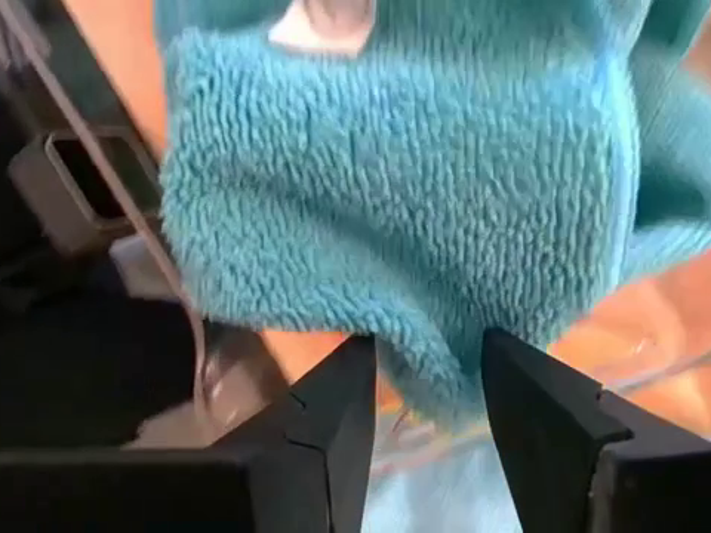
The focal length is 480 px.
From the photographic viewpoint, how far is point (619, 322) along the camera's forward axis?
0.203 metres

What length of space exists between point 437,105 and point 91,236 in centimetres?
17.1

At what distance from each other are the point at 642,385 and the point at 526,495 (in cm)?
16.5

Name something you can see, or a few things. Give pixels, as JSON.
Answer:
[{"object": "small white sewn tag", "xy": [326, 22]}]

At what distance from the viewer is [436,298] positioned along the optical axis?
10.7cm

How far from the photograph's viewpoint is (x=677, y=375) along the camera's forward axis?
0.664ft

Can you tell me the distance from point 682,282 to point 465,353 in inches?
5.42

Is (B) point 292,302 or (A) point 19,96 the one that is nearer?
(B) point 292,302

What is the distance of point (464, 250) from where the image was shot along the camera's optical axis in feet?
0.334

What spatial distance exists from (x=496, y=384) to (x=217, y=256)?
0.206 feet

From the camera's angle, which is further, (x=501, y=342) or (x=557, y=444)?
(x=501, y=342)

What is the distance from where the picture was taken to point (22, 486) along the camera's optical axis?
1.43 inches

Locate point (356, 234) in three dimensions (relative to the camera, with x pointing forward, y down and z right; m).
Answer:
(0.104, -0.007, 0.000)

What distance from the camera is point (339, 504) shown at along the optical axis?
65 mm

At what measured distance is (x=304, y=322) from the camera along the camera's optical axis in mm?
103

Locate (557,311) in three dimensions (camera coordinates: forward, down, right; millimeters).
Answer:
(104, 10, 45)

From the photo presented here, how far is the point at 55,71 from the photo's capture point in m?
0.238

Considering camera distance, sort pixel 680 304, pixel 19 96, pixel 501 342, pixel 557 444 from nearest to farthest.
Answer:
pixel 557 444
pixel 501 342
pixel 680 304
pixel 19 96
